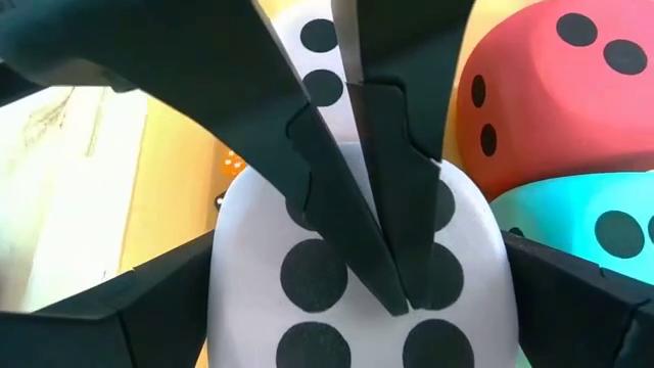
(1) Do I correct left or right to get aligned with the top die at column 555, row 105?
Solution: right
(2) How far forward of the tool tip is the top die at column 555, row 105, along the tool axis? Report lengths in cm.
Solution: approximately 4.2 centimetres
